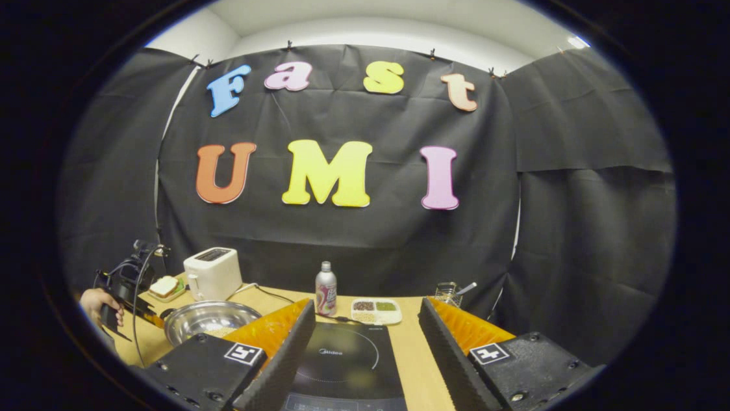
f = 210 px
camera depth of point (368, 307) (centimetres): 61.3
Euclidean distance point (261, 173) to point (227, 195) (centimetres): 19.5
point (376, 331) depth value (centimetres): 43.0
point (397, 126) camera range (centimetres): 89.1
